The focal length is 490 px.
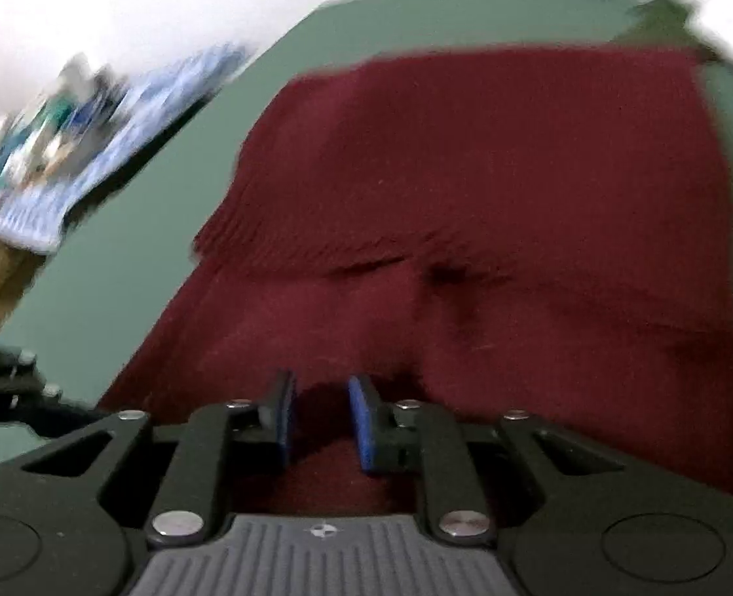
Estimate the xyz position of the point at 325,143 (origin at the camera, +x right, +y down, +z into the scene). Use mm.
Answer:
(-22, -84, 257)

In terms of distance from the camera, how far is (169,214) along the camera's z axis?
37.1 centimetres

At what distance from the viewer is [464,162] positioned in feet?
0.699

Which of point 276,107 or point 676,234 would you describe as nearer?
point 676,234

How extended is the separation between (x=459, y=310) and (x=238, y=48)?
724 millimetres

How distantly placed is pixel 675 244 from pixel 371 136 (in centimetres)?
16.1

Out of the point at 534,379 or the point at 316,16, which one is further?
the point at 316,16

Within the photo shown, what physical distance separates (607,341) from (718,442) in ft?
0.178

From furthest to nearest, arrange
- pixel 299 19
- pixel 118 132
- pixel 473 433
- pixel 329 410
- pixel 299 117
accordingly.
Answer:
pixel 299 19
pixel 118 132
pixel 299 117
pixel 329 410
pixel 473 433

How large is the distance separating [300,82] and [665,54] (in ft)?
0.798

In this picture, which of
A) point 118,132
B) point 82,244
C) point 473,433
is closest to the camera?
point 473,433

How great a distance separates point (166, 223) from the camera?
1.192 ft

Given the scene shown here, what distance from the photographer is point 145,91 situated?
724 mm

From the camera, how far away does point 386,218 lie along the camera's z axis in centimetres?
21.0

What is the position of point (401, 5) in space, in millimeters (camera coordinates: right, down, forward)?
(51, -376, 550)

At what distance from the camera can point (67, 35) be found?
0.880 meters

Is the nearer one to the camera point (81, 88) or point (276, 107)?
point (276, 107)

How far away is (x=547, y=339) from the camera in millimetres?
160

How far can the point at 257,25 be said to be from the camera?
2.439 ft

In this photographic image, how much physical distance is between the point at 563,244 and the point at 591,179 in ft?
0.115

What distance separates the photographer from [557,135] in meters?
0.200

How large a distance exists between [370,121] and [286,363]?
143mm

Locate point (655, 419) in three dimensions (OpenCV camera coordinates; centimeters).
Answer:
(9.1, 3.9, 13.1)
